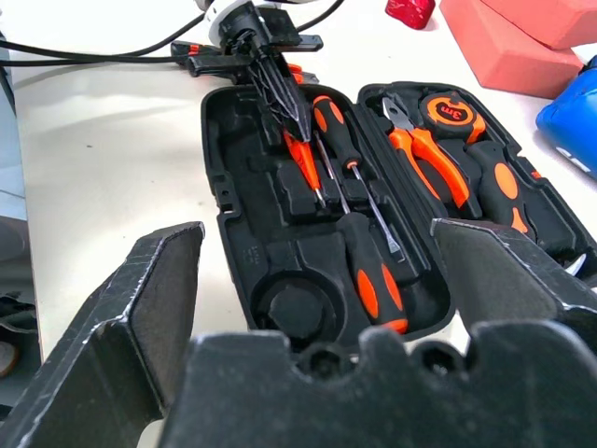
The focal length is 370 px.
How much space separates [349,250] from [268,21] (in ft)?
0.589

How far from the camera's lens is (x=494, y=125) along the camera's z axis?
0.345 meters

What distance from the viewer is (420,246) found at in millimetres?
259

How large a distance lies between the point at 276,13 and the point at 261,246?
0.597 feet

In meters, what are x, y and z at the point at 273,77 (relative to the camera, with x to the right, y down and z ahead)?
(-0.016, -0.111, 0.280)

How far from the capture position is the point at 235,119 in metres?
0.320

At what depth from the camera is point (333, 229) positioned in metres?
0.267

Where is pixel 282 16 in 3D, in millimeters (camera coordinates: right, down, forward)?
(-10, -160, 284)

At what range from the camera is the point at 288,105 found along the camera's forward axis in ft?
0.916

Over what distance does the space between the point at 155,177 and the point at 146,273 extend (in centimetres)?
23.2

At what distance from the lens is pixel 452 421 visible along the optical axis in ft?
0.134

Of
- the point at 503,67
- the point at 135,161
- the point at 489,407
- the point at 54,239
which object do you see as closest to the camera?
the point at 489,407

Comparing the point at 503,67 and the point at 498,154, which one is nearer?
the point at 498,154

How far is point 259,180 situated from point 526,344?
0.826 ft

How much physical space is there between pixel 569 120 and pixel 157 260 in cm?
40.8

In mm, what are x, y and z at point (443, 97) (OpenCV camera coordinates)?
(147, -124, 361)

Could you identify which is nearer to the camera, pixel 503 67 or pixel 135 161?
pixel 135 161

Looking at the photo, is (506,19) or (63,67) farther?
(506,19)

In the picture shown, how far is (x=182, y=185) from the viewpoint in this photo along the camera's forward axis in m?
0.279

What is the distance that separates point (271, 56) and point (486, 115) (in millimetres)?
215

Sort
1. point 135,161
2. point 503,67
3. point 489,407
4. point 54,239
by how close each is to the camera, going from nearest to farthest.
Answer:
1. point 489,407
2. point 54,239
3. point 135,161
4. point 503,67

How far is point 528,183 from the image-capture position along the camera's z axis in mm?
309

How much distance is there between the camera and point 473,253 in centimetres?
8.1
